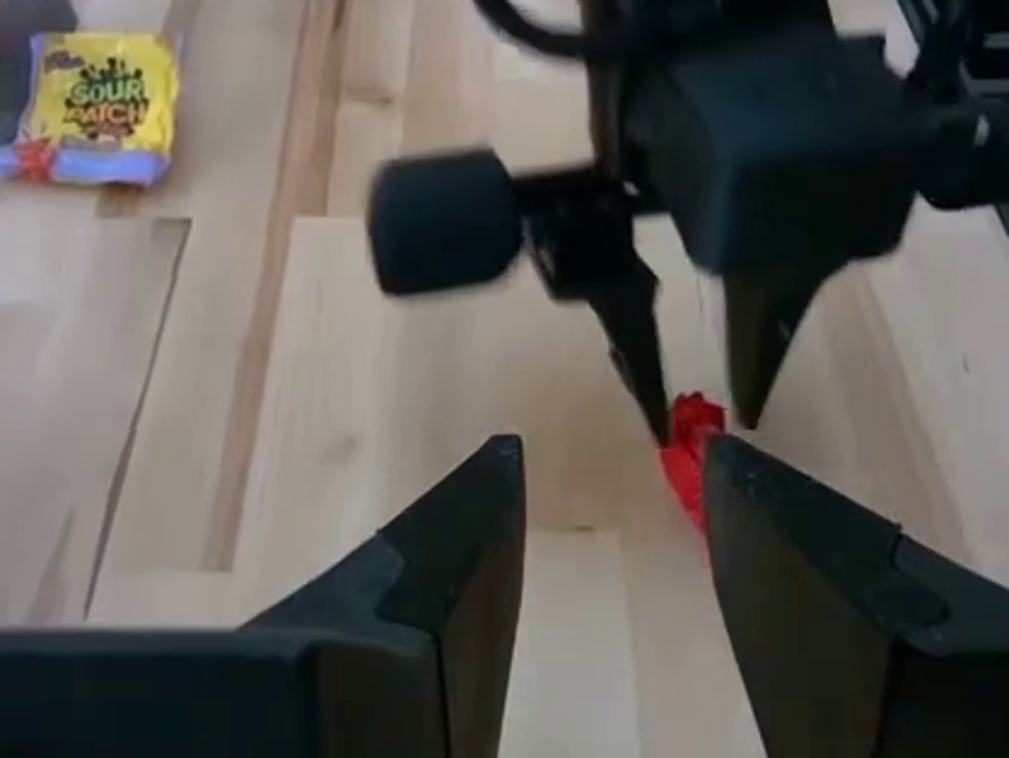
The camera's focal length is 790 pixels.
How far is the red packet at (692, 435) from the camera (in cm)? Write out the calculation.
Physical size ≈ 3.7 cm
Endpoints: (681, 501), (700, 394)
Size in pixels = √((700 - 681)² + (501 - 394)²) = 109 px
Distance from the camera = focal length · physical size / size in pixels = 790 · 3.7 / 109 = 26.8 cm
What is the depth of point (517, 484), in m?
0.091
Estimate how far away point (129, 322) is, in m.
0.308
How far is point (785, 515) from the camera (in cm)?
7.9
